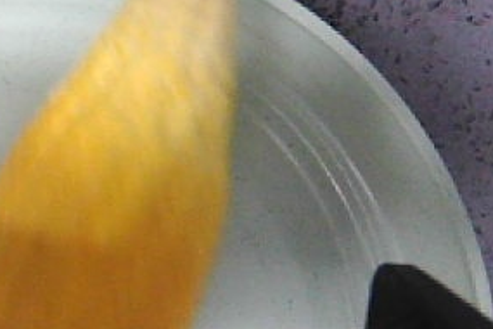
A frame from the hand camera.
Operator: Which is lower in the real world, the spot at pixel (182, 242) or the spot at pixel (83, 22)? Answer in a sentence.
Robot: It's the spot at pixel (83, 22).
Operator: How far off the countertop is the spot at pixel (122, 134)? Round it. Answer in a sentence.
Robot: Its height is 5 centimeters.
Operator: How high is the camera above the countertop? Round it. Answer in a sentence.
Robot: It's 19 centimeters up.
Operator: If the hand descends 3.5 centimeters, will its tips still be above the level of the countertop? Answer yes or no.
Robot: Yes
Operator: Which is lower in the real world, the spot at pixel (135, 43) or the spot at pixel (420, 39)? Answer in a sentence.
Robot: The spot at pixel (420, 39) is lower.
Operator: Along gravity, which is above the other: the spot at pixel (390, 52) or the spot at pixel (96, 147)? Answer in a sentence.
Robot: It's the spot at pixel (96, 147).
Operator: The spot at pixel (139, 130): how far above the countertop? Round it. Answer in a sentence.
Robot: Its height is 4 centimeters.
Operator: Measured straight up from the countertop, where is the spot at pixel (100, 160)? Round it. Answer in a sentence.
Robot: Its height is 5 centimeters.
